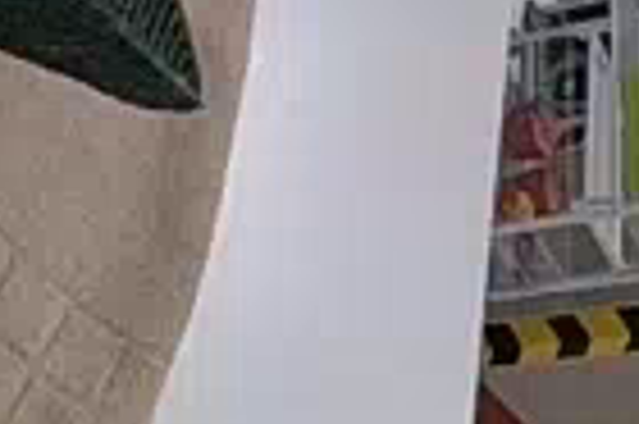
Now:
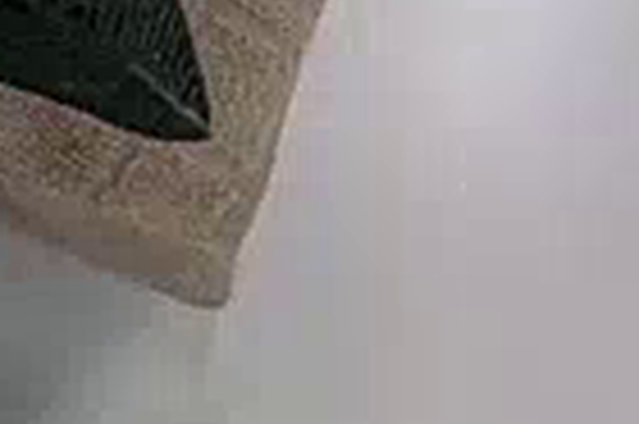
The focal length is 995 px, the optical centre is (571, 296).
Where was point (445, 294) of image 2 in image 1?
out of view
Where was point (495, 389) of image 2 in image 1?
out of view
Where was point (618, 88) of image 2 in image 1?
[342, 327]
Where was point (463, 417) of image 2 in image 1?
out of view
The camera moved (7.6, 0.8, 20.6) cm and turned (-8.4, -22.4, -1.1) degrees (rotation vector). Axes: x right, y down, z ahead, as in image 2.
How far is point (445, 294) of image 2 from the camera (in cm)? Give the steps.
Match in image 1: out of view, so can't triangulate
Depth ≈ 28.7 cm
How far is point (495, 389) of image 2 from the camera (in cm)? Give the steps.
Match in image 1: out of view, so can't triangulate
Depth ≈ 29.9 cm
